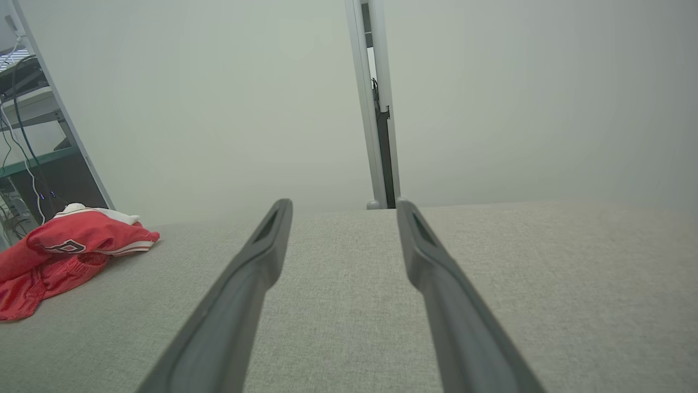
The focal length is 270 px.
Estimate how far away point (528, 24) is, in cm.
54.2
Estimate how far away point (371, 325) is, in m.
0.24
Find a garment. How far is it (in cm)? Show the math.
Location: (66, 246)
Endpoints: (48, 221), (83, 284)
Size in pixels = √((83 - 48)² + (284 - 221)²) = 72 px
True size ≈ 10.8 cm
Distance = focal length × true size / size in pixels = 270 × 10.8 / 72 = 40.5 cm
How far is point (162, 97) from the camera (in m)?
0.77
